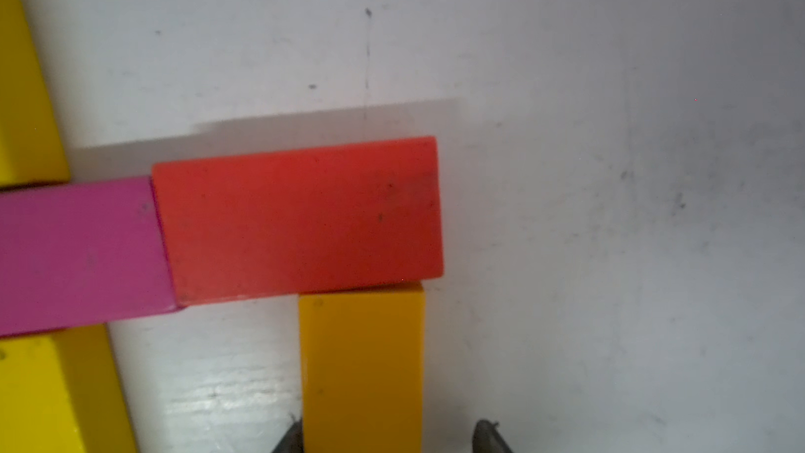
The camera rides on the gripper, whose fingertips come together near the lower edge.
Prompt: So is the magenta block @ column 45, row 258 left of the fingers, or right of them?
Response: It's left for the magenta block @ column 45, row 258.

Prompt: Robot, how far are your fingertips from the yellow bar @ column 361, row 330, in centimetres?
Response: 4.2 cm, roughly.

